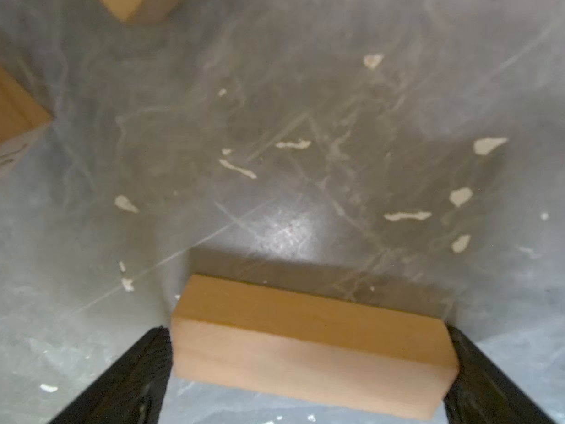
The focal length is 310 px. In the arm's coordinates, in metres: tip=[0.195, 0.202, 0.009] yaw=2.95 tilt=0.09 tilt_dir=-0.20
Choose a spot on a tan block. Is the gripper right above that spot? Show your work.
Tan block: pixel (312, 349)
Spot straight below the gripper: (298, 345)
Error right in the image ≈ 0.005 m
Error up in the image ≈ 0.015 m
Image right, in the arm's axes = (cos(yaw), sin(yaw)) = (cos(2.95), sin(2.95)) = (-0.982, 0.190)
Image up, in the arm's axes = (-sin(yaw), cos(yaw)) = (-0.190, -0.982)
Move = error right × image right + error up × image up = 0.005 × (-0.982, 0.190) + 0.015 × (-0.190, -0.982) = (-0.008, -0.014) m
Goal = tip + move = (0.195, 0.202) + (-0.008, -0.014) = (0.187, 0.188) m
Distance to move = √((-0.008)² + (-0.014)²) = 0.016 m
Lined up (within 0.02 m)? 0.016 < 0.02, so yes
